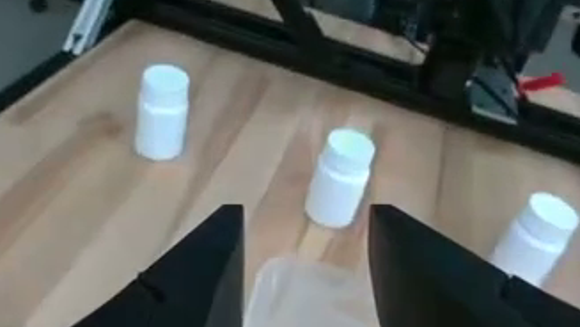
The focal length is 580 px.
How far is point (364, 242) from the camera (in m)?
0.447
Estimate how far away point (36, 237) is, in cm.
39.4
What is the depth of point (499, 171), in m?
0.567
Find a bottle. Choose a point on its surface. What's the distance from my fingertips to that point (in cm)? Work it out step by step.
Where the fingertips would meet: at (320, 237), depth: about 10.9 cm
Bottle: at (341, 176), depth: about 43.2 cm
Ahead = object depth - fingertip depth = 43.2 - 10.9 = 32.3 cm
Right of the fingertips: about 4.7 cm
Down from the fingertips: about 1.0 cm
Straight-line distance = sqrt(ahead^2 + right^2 + down^2) = sqrt(32.3^2 + 4.7^2 + 1.0^2) = 32.7 cm
